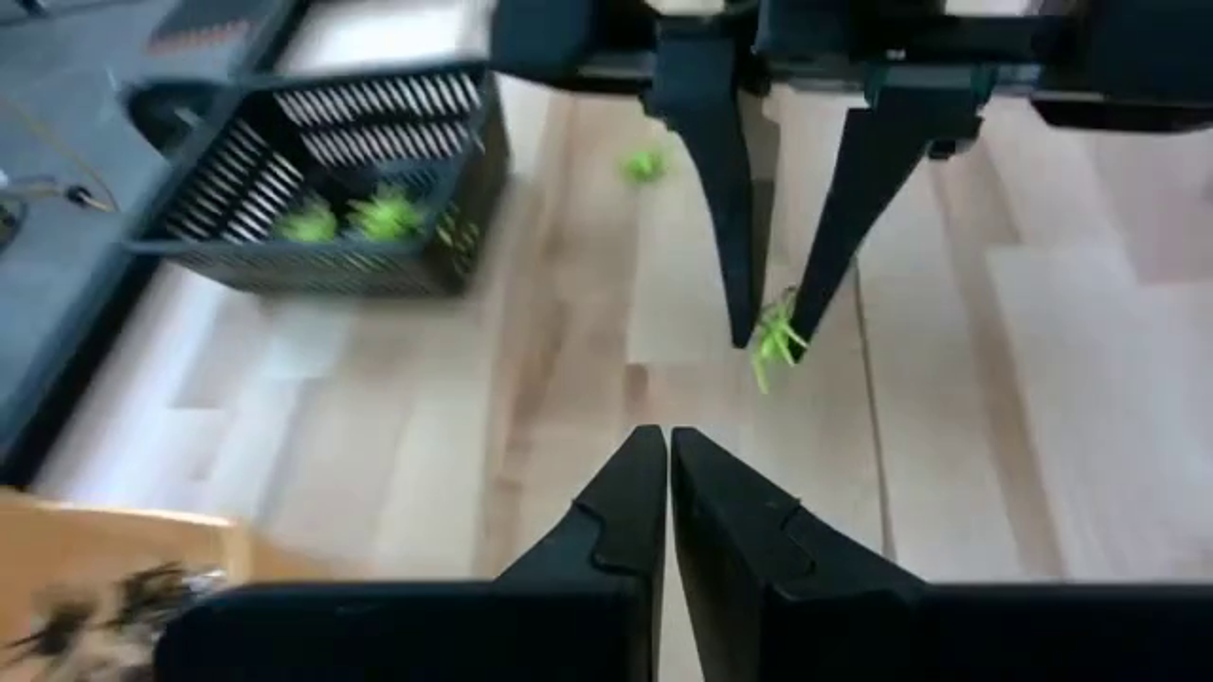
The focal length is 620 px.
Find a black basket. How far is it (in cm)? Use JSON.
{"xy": [306, 141], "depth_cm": 33.0}
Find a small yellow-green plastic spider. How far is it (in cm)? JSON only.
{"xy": [778, 334], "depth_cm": 19.3}
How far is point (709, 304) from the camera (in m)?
0.239
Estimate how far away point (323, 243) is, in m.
0.240
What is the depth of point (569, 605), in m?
0.035
